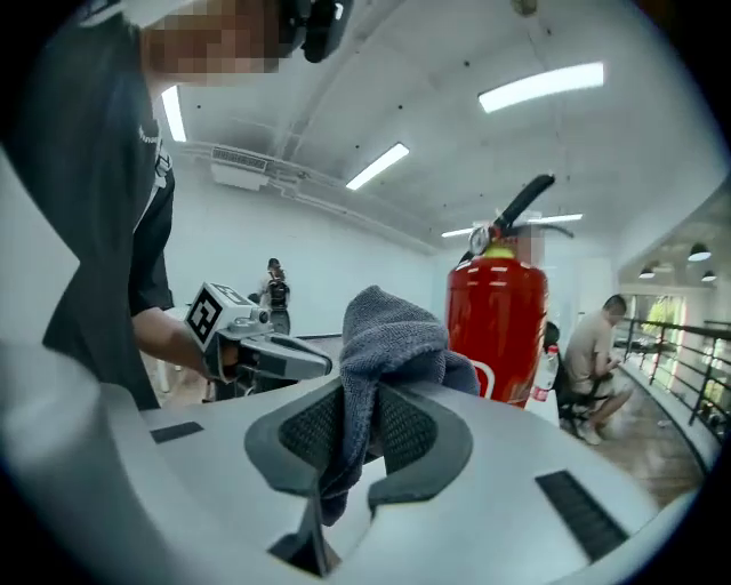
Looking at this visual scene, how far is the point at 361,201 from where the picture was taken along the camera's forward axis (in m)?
3.736

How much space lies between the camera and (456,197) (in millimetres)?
3731

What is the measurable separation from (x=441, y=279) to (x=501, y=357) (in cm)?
599.4

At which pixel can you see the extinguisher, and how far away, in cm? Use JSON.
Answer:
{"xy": [496, 319], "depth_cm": 14.4}

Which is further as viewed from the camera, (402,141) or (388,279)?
(388,279)

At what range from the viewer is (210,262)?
100.44 inches

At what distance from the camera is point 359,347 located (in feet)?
0.291

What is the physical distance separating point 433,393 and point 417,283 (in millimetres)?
5745

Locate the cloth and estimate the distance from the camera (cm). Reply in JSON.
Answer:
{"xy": [388, 331], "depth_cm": 8.7}

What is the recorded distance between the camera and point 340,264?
159.48 inches

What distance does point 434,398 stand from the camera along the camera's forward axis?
0.068 meters

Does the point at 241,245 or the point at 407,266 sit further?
the point at 407,266

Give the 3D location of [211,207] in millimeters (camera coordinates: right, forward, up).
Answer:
(-2811, 2430, 1563)

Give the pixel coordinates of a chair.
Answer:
(578, 399)

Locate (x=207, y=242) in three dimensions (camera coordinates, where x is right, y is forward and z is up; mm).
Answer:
(-2847, 2481, 884)

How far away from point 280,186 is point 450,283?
3.492 metres

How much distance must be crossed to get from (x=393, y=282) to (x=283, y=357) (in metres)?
4.929

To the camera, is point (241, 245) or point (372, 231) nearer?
point (241, 245)

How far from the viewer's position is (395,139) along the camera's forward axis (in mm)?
2374

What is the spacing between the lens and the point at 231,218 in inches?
105.15
